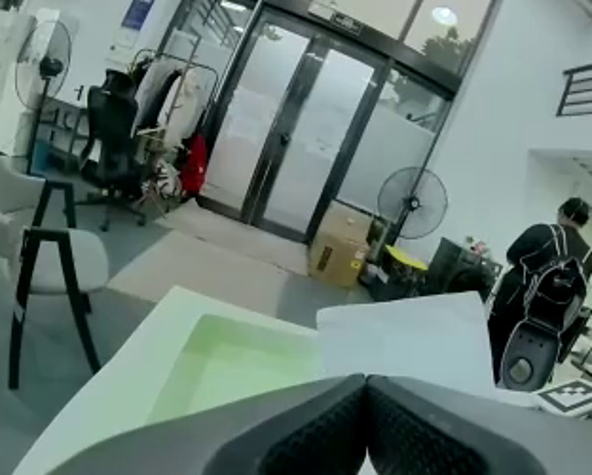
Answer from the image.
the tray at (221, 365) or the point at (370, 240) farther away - the point at (370, 240)
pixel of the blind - no blind visible
